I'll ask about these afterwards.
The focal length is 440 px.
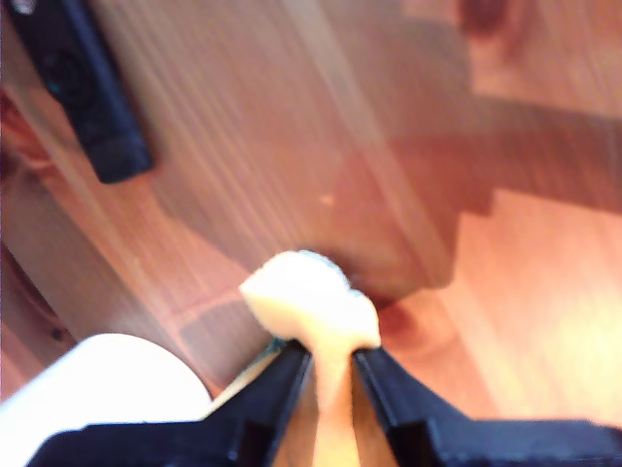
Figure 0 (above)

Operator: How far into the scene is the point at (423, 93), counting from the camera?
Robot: 0.103 m
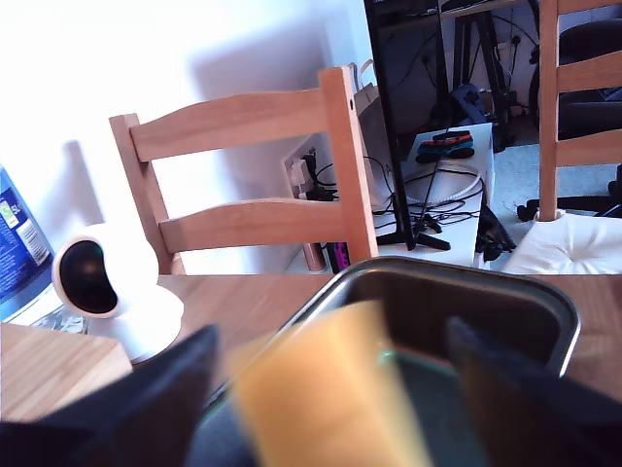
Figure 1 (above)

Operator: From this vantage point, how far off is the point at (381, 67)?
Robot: 0.834 m
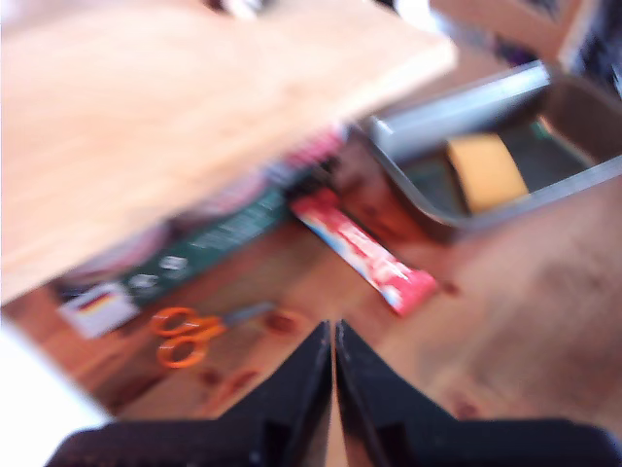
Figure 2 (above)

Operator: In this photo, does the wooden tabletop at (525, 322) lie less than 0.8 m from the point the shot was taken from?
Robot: Yes
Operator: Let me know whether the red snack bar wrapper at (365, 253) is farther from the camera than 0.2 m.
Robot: Yes
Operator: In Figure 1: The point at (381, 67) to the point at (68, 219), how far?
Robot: 0.594 m
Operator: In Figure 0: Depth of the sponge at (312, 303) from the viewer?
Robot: 0.105 m
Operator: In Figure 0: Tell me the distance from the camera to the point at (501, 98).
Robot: 0.098 m
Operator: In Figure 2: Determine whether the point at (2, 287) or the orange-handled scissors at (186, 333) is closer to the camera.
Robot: The point at (2, 287)
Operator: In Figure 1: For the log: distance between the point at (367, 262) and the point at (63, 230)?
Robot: 0.482 m
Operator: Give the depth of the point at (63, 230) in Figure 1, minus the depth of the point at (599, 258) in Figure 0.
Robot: 0.499 m
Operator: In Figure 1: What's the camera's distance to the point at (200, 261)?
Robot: 0.745 m
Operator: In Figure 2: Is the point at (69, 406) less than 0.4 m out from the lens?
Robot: Yes
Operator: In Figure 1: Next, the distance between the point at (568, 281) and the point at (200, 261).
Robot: 0.563 m
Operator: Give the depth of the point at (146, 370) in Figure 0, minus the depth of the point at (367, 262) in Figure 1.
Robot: -0.164 m
